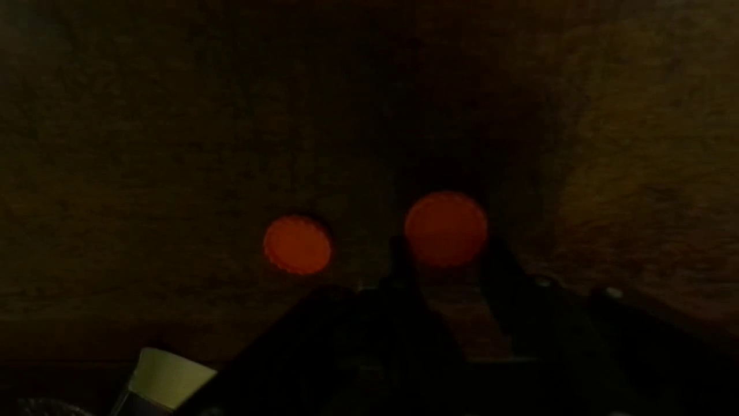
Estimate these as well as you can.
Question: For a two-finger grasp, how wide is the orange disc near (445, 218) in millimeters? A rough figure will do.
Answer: Somewhere near 30 millimeters.

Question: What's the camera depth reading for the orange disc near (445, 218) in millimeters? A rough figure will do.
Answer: Roughly 157 millimeters.

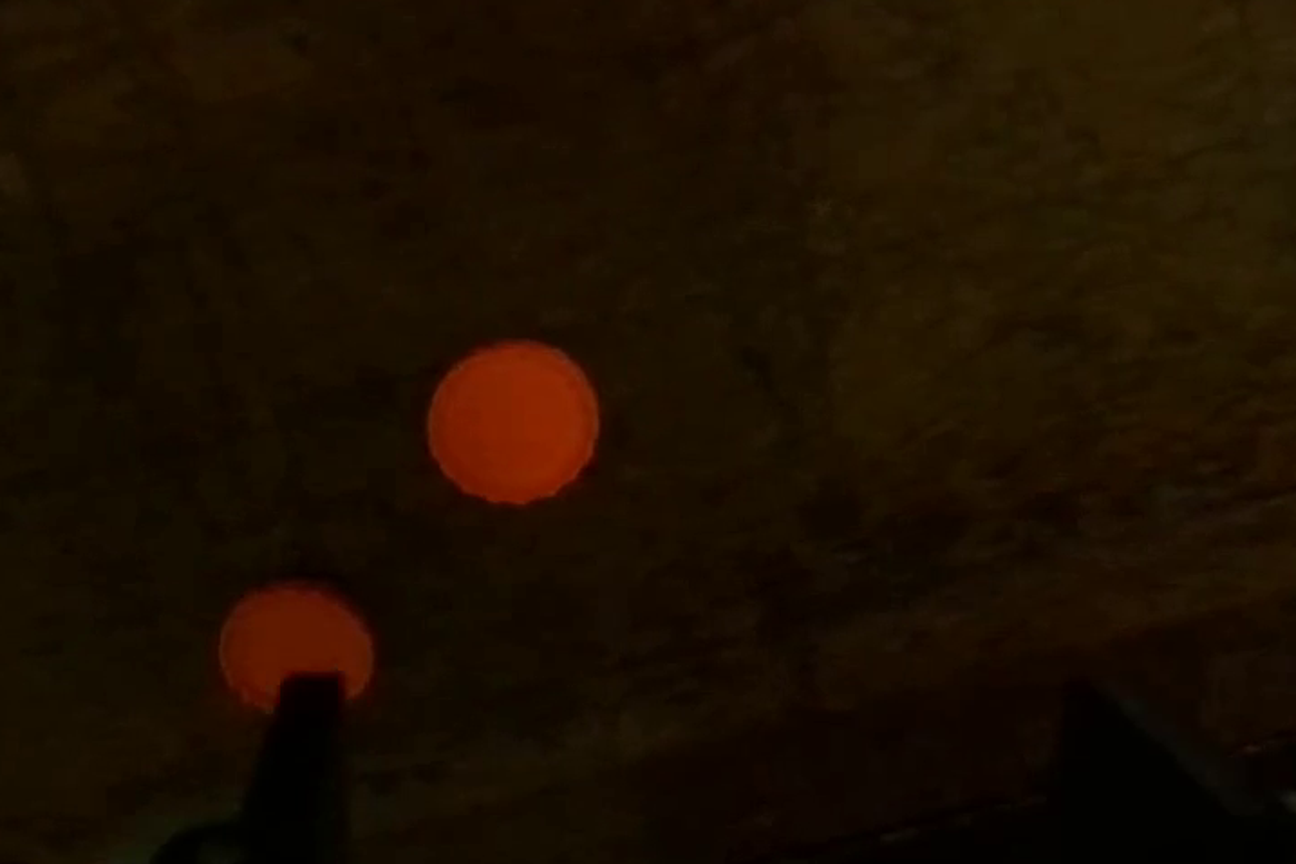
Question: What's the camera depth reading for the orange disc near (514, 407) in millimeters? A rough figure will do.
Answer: Roughly 242 millimeters.

